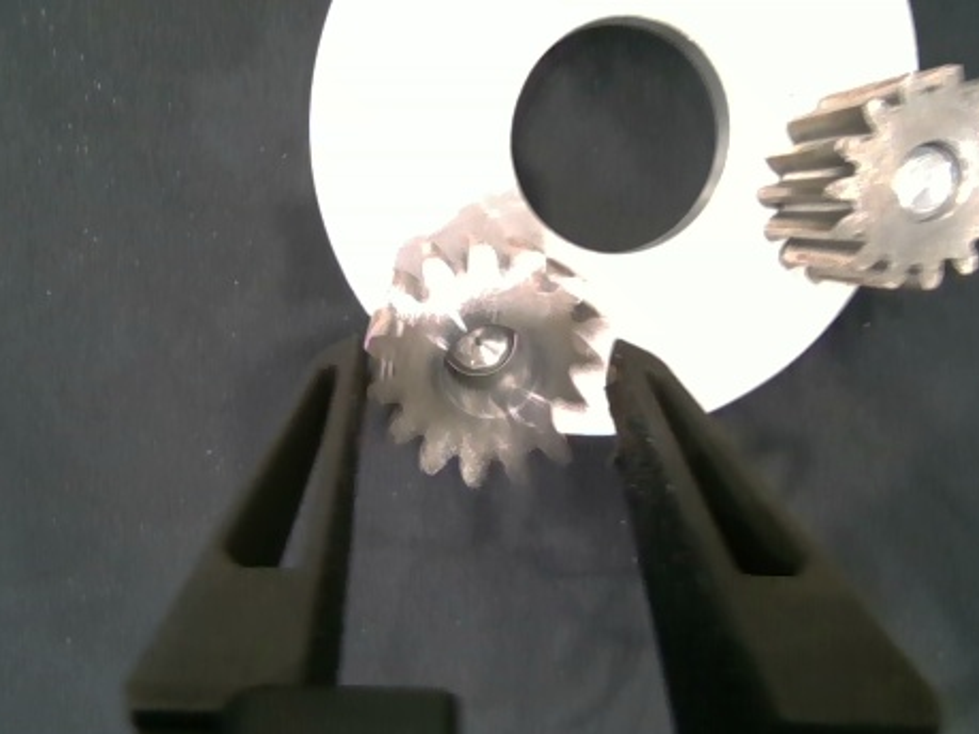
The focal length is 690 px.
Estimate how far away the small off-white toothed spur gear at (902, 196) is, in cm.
13.3
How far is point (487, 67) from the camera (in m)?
0.150
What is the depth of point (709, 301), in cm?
16.6
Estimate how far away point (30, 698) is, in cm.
18.5
